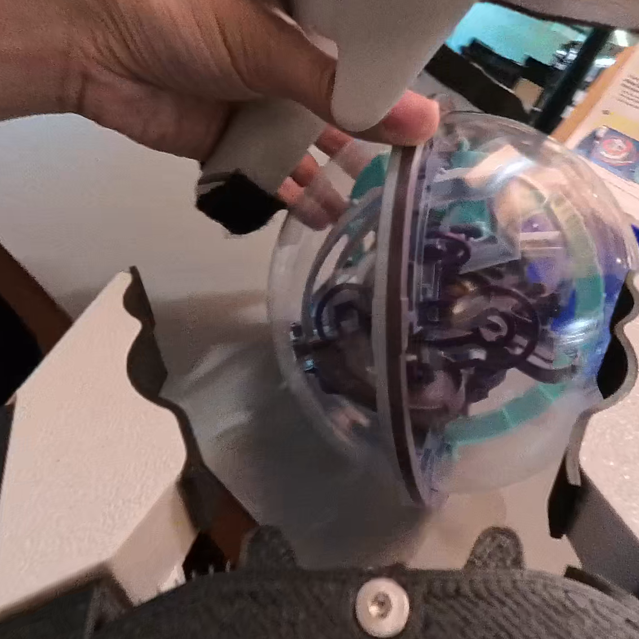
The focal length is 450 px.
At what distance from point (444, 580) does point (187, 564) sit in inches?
6.27

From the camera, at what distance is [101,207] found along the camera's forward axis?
29.9cm

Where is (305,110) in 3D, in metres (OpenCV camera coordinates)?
(-0.004, -0.080, 0.170)

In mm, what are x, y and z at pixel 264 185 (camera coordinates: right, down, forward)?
(-20, -55, 183)

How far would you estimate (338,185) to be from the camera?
151 millimetres

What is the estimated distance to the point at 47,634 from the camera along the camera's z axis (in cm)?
5.8

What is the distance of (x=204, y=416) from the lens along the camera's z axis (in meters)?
0.208

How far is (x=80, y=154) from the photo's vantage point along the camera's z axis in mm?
341

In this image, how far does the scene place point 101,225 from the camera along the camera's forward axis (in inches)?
11.26

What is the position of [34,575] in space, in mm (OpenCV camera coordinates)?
(-34, 31, 64)

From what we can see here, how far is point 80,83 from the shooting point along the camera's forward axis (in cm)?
15.5

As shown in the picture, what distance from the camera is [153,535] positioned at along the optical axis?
0.228 feet

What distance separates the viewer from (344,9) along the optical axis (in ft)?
0.406
